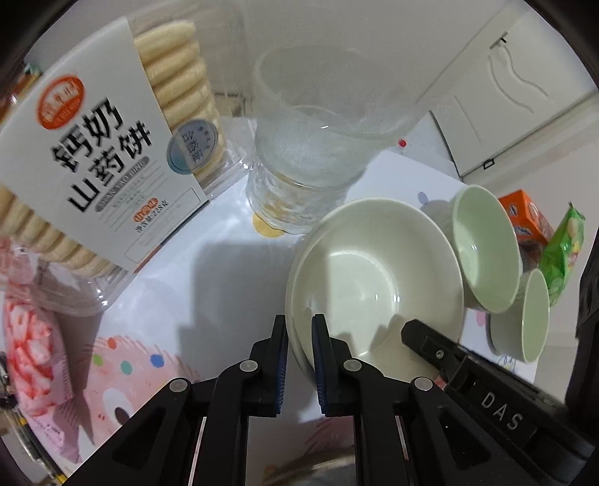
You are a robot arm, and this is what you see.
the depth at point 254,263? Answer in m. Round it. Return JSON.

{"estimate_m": 0.17}

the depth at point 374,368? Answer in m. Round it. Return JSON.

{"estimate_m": 0.07}

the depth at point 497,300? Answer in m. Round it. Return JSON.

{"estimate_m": 0.16}

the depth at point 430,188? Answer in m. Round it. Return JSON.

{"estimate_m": 0.22}

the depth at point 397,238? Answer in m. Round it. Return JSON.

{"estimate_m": 0.14}

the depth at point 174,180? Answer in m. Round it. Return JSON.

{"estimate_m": 0.13}

